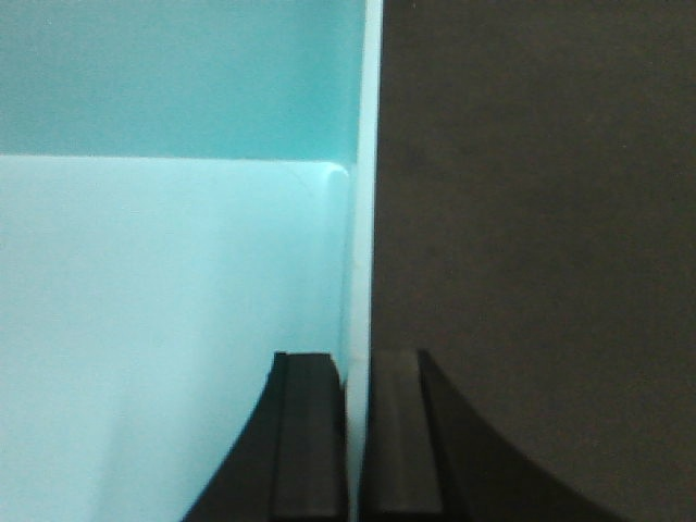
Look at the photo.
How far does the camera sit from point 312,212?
about 244 millimeters
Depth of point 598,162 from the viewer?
about 574 millimeters
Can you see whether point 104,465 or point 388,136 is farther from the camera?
point 388,136
